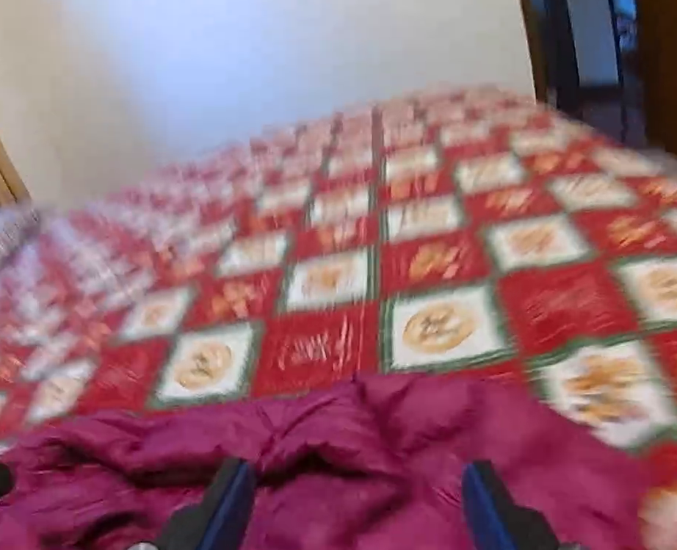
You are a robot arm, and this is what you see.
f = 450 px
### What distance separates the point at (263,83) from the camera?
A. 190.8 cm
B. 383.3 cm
A

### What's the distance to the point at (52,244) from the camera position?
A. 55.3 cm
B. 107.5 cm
B

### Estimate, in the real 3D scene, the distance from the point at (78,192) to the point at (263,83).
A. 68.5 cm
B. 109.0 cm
B

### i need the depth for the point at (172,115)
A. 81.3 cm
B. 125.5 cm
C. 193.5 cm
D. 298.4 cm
C

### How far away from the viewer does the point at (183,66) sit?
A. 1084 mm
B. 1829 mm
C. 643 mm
B

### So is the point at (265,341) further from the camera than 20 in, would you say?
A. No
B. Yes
A

